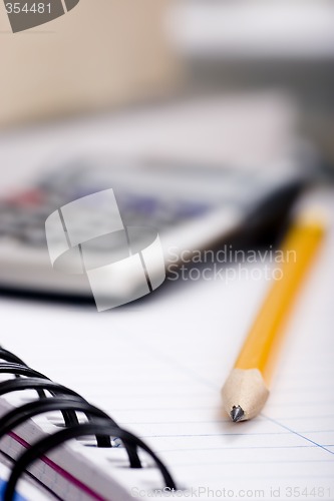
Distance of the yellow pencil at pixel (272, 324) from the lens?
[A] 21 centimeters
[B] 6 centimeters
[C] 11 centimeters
[A] 21 centimeters
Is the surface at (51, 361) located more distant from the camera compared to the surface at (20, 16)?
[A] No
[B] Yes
[A] No
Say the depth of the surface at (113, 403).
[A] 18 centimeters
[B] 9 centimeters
[A] 18 centimeters
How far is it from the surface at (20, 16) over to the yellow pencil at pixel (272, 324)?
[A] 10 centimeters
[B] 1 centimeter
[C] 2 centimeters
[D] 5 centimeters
[A] 10 centimeters
